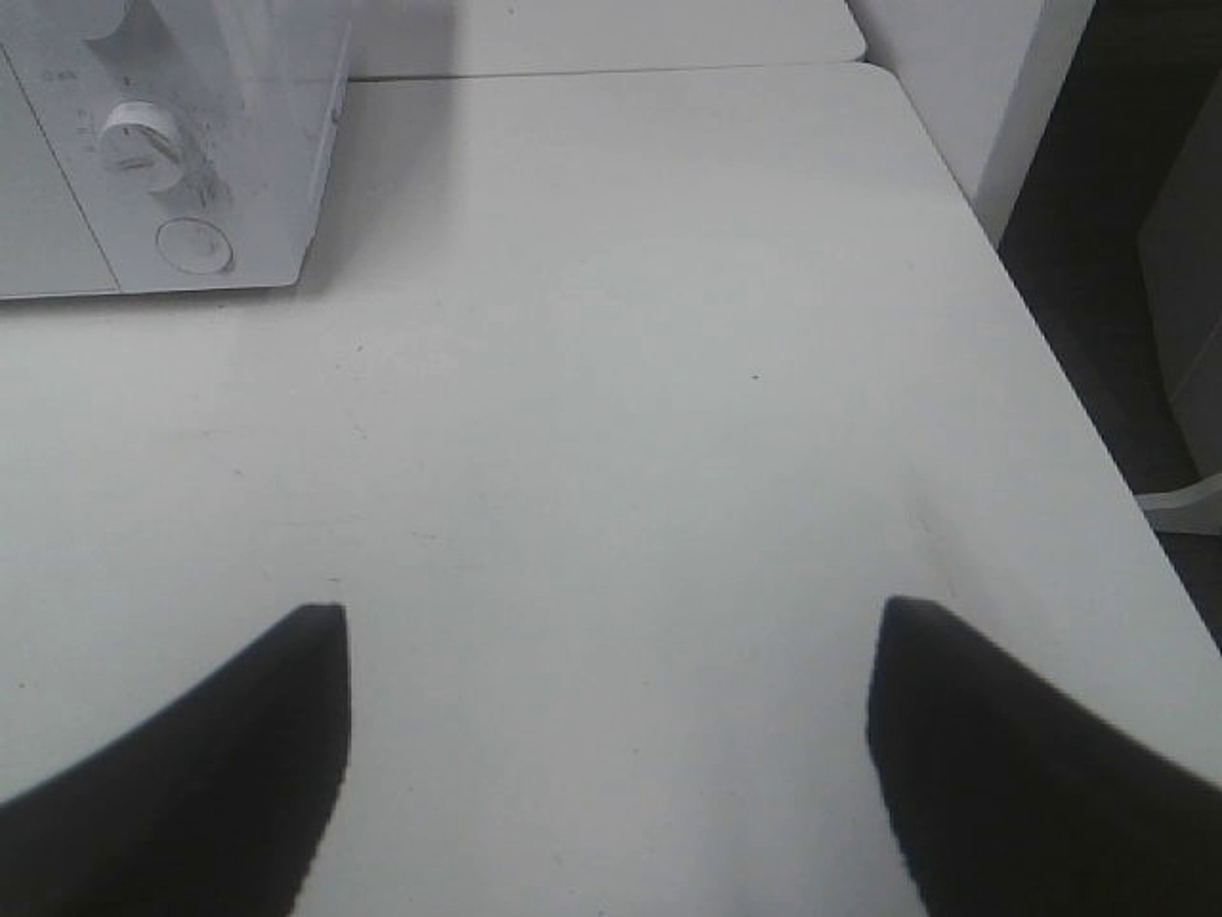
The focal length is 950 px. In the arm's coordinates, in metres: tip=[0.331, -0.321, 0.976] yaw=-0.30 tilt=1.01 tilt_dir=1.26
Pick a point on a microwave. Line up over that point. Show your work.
Microwave: pixel (163, 155)
Going straight down, the gripper lands: below the image
Gap right in the image: about -0.194 m
Gap up in the image: about 0.313 m
Image right, in the arm's axes = (cos(yaw), sin(yaw)) = (cos(-0.30), sin(-0.30)) = (0.955, -0.296)
Image up, in the arm's axes = (-sin(yaw), cos(yaw)) = (0.296, 0.955)
Move = gap right * image right + gap up * image up = -0.194 * (0.955, -0.296) + 0.313 * (0.296, 0.955) = (-0.093, 0.356) m
Target = tip + move = (0.331, -0.321) + (-0.093, 0.356) = (0.238, 0.035) m
Distance to move = sqrt((-0.093)^2 + 0.356^2) = 0.368 m
Lined up before the move (within 0.02 m)? 0.368 >= 0.02, so no
